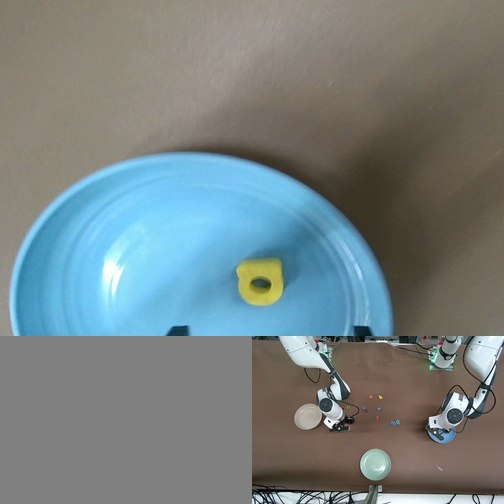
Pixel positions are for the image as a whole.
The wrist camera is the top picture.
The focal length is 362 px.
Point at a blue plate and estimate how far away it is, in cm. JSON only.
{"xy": [104, 256], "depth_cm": 19.3}
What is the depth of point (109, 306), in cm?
20.2
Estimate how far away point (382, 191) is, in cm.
19.0
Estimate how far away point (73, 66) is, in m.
0.17
